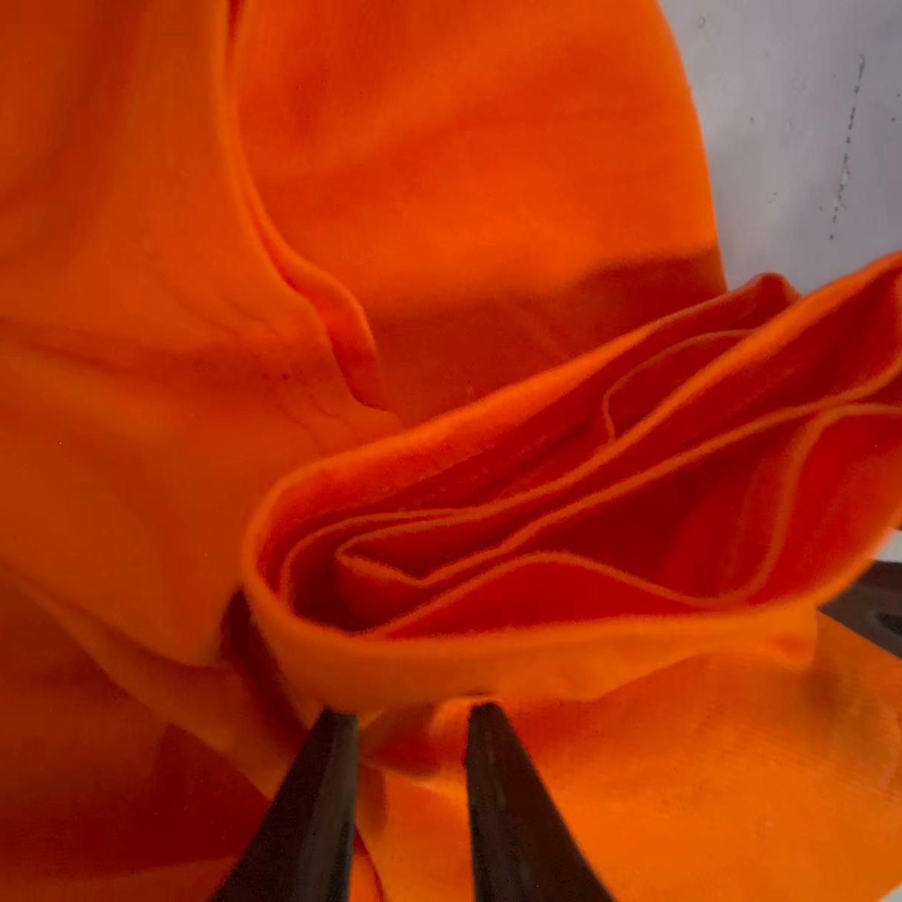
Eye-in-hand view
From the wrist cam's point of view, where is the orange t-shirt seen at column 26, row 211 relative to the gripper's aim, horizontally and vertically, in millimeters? Left 65 mm, up 82 mm
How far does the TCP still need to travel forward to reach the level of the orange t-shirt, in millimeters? 29 mm
